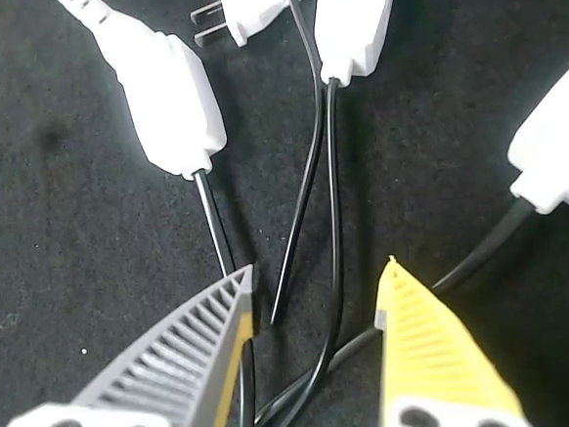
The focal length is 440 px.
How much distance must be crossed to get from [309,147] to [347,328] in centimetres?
6.6

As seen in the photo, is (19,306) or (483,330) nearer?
(483,330)

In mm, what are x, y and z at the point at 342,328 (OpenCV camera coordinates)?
(19, 38, 147)

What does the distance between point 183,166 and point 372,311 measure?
0.089 meters

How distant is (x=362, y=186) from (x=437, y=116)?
33mm

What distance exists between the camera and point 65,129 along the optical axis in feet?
0.725

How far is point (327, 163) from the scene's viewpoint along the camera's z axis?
160 mm

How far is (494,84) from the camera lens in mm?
141

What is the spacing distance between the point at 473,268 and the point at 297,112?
83mm

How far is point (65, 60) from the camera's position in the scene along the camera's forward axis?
9.07 inches

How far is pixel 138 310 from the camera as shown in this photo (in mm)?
183

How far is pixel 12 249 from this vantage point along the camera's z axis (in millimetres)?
221

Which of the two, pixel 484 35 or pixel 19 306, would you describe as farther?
pixel 19 306

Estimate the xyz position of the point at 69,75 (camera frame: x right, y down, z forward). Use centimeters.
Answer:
(-10.9, -7.0, 22.6)

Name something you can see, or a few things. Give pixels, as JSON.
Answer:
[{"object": "black cords", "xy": [330, 176]}]

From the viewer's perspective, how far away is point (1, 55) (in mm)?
255

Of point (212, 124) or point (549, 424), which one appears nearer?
point (549, 424)

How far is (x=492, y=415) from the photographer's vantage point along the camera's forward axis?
3.00 inches
